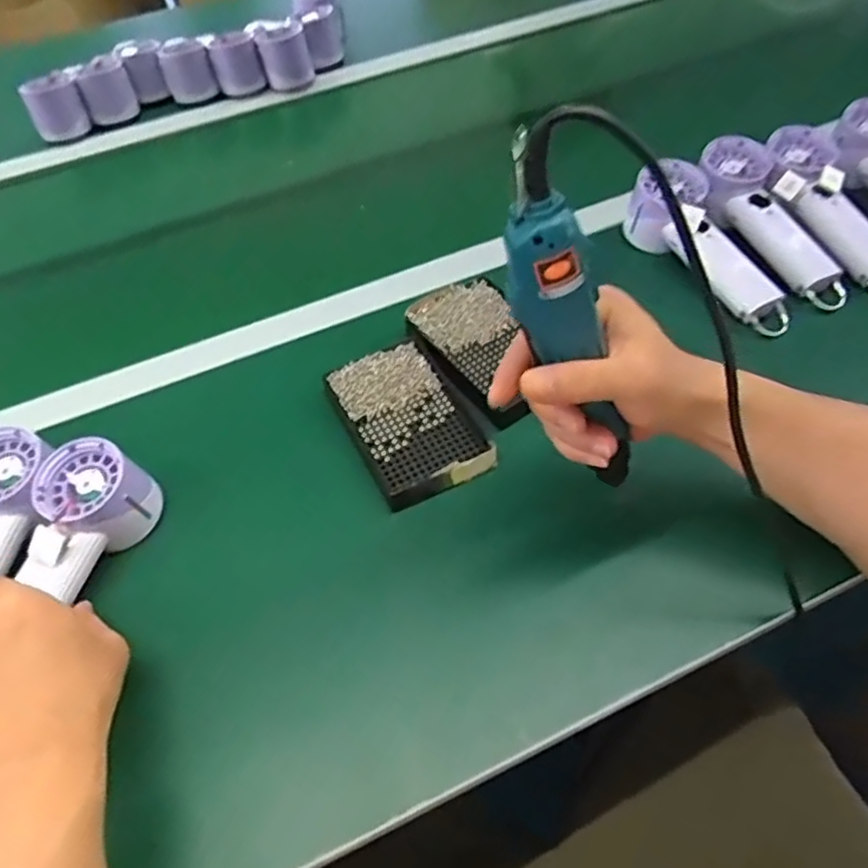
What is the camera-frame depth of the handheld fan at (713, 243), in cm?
60.4
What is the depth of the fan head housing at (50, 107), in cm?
85.8
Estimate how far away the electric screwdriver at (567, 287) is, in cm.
36.6
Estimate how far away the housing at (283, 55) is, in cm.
89.7
